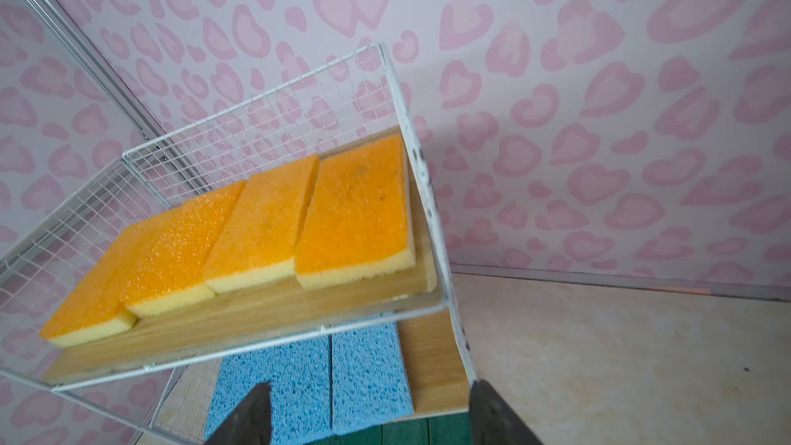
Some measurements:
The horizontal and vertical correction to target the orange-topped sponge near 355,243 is 0.6 centimetres to the left and 0.6 centimetres up.
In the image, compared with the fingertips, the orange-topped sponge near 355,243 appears higher.
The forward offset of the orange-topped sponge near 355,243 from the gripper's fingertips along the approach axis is 8.5 centimetres.
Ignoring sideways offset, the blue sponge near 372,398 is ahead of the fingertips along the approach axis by 11.7 centimetres.
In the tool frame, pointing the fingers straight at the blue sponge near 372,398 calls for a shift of 0.6 centimetres to the right and 16.5 centimetres down.
